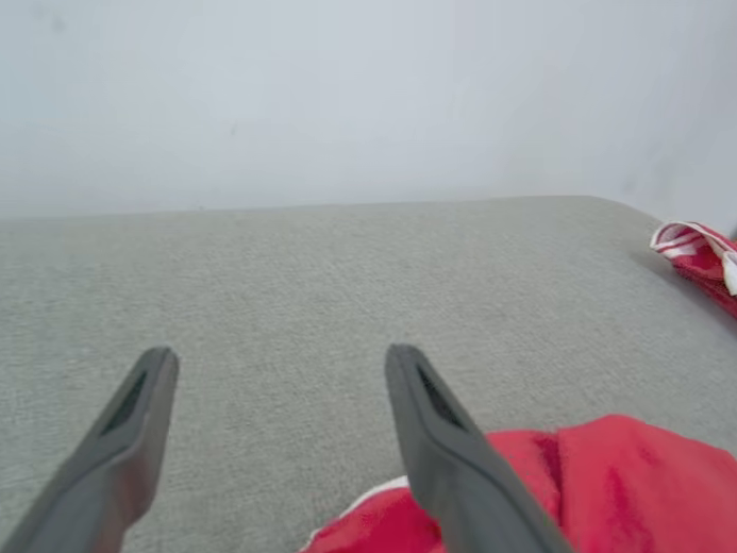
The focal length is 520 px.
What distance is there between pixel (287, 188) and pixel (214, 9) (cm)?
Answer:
20.2 cm.
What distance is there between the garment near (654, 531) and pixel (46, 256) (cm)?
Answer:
29.0 cm.
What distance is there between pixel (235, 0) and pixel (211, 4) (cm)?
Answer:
2.2 cm.
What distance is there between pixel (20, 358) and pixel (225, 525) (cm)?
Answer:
11.2 cm.
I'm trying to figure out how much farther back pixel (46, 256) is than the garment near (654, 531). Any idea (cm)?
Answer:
8.1 cm.
